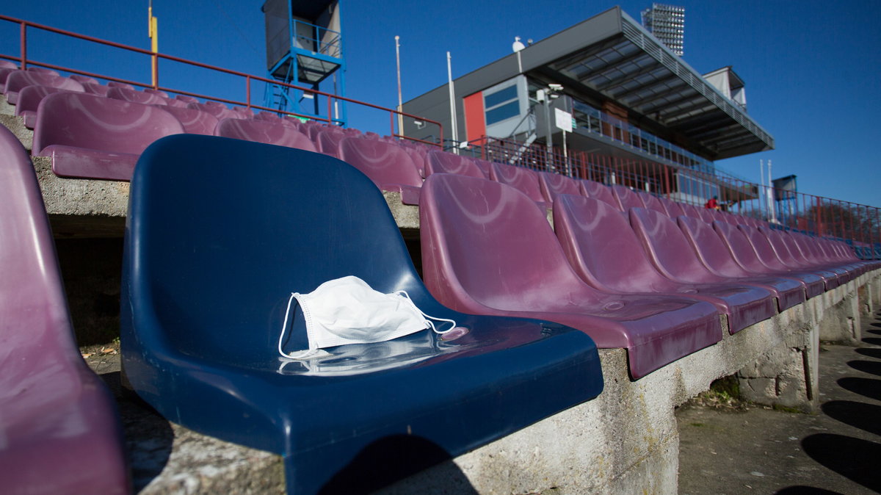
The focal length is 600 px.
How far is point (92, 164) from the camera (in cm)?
97.9
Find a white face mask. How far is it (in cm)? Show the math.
Pixel: (354, 316)
Edges: (285, 319), (454, 322)
Size in the image = sqrt((454 - 285)**2 + (322 - 319)**2) = 169 px
Physical size ~ 21.3 cm
Depth = focal length * physical size / size in the image = 600 * 21.3 / 169 = 75.6 cm
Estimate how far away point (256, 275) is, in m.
0.738
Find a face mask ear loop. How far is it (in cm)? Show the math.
Pixel: (285, 327)
Edges: (282, 357), (291, 292)
Size in the image = sqrt((291 - 282)**2 + (357 - 292)**2) = 66 px
Physical size ~ 8.1 cm
Depth = focal length * physical size / size in the image = 600 * 8.1 / 66 = 73.6 cm
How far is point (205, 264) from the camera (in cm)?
68.7
